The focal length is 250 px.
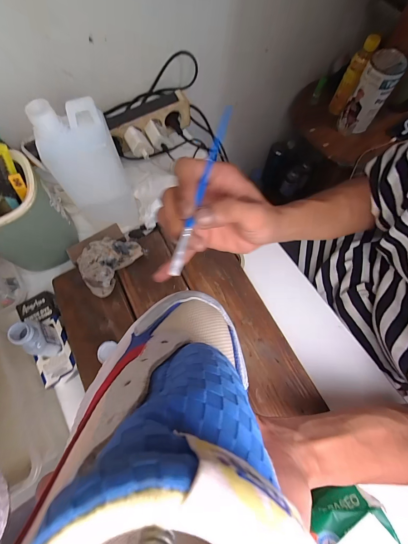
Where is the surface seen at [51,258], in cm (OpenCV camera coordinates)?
(-27.5, -2.2, 45.2)

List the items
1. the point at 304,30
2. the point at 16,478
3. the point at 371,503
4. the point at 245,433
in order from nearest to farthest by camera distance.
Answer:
1. the point at 245,433
2. the point at 371,503
3. the point at 16,478
4. the point at 304,30

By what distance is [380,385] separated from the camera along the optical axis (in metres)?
0.373

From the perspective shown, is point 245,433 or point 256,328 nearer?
point 245,433

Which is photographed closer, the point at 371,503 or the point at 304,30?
the point at 371,503

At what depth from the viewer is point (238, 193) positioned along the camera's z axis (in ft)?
0.805

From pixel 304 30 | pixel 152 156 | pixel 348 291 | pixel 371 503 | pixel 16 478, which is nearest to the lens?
pixel 371 503

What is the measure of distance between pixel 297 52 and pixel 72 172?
835mm

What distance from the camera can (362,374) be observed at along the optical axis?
0.388m

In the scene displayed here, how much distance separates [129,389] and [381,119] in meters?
1.084

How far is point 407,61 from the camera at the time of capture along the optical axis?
0.660 meters

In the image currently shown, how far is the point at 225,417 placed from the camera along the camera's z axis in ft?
0.245

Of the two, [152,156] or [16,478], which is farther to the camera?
[152,156]

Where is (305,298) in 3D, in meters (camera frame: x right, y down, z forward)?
(0.174, 0.048, 0.444)

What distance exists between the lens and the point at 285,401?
329mm

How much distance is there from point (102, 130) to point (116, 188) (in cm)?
8.9

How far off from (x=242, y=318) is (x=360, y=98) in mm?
723

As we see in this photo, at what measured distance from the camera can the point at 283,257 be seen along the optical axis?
0.450m

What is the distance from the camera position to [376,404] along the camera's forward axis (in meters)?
0.360

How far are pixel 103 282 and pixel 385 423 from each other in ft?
1.260

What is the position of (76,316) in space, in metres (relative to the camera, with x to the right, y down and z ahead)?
(-0.197, 0.069, 0.379)

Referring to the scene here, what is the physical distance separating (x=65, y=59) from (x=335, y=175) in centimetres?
102.9

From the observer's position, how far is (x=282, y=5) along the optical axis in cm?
68.8
